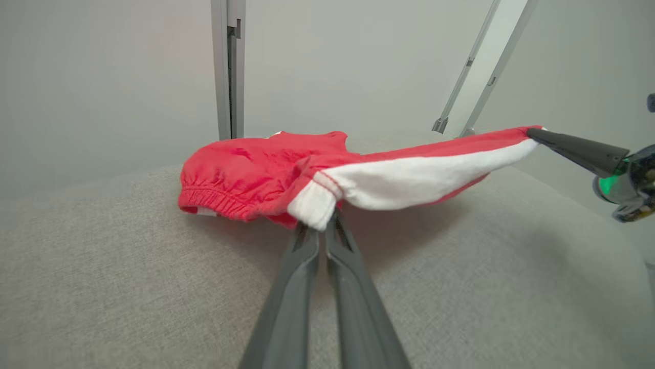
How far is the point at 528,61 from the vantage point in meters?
0.88

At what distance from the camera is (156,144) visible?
49.6cm

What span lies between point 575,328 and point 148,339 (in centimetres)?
33.5

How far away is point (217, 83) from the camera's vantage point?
51.6cm

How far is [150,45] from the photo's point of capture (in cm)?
40.6

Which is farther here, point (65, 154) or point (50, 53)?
point (65, 154)

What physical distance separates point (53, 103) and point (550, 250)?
2.344ft

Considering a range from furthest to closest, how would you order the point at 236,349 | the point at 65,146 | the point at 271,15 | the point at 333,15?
the point at 333,15 > the point at 271,15 > the point at 65,146 > the point at 236,349

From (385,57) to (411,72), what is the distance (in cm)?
17.2

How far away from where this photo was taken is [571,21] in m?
0.76

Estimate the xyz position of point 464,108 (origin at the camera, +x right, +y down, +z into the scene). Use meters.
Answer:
(0.635, -0.329, 1.155)

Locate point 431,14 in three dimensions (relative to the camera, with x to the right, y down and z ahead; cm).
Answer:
(33.1, -52.2, 78.0)

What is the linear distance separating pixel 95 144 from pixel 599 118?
1291 mm

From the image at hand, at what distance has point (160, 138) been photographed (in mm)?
496

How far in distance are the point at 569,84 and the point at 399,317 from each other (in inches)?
41.19

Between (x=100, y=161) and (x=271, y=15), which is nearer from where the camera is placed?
(x=100, y=161)

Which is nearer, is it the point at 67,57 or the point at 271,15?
the point at 67,57

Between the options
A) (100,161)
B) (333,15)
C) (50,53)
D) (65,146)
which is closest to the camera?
(50,53)

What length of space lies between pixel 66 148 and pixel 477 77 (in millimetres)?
1328

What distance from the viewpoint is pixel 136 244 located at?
19.3cm

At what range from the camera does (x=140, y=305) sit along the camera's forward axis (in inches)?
6.14

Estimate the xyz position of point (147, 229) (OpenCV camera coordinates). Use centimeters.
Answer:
(-14.8, 4.1, 20.7)

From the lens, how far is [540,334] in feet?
0.66
